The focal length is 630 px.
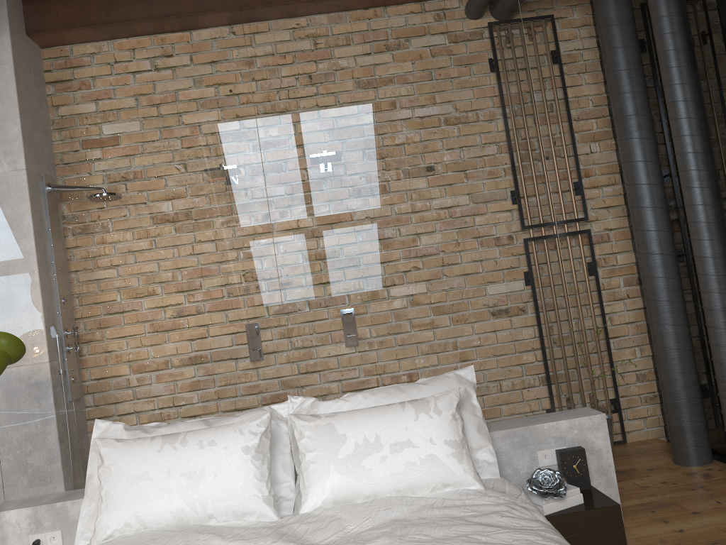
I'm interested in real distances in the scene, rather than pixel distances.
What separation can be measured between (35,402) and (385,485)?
1.75 meters

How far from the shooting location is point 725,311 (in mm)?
3039

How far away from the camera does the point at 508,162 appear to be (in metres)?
3.16

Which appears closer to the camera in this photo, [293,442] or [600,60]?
[293,442]

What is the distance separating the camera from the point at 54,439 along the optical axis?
297 centimetres

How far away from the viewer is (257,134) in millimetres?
3112

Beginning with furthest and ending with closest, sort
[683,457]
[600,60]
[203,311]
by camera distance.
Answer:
[600,60] → [683,457] → [203,311]

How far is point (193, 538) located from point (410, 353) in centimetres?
132

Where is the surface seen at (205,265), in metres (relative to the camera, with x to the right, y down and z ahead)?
(-0.77, -0.04, 3.06)

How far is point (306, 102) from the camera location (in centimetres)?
313

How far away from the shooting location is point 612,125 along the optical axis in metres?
4.28

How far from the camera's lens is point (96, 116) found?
308 cm

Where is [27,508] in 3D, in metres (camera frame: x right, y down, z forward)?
(-1.47, 1.03, 2.75)

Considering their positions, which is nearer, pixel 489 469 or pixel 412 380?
pixel 489 469

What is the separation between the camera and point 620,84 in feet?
11.9

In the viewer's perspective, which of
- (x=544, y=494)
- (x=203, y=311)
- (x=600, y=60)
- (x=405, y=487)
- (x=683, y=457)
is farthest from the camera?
(x=600, y=60)

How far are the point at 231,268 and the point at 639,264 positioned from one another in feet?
7.63

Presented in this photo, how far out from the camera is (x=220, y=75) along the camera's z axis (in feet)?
10.2

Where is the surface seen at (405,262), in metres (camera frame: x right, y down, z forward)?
(0.21, -0.05, 3.11)

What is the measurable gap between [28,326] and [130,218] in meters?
0.70

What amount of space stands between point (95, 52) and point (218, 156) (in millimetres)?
795

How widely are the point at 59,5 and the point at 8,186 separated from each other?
93cm

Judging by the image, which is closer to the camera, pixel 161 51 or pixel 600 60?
pixel 161 51
